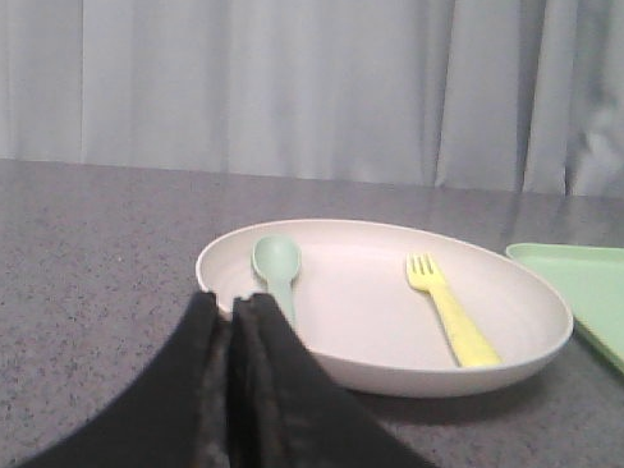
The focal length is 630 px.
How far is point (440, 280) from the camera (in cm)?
44.2
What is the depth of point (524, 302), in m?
0.41
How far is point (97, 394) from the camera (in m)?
0.31
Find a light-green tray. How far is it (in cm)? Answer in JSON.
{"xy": [602, 283], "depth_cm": 49.0}
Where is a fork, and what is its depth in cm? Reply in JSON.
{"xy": [472, 351], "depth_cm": 34.5}
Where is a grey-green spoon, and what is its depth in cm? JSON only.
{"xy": [275, 253], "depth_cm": 45.6}
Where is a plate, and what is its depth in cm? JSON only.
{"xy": [372, 330], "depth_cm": 38.8}
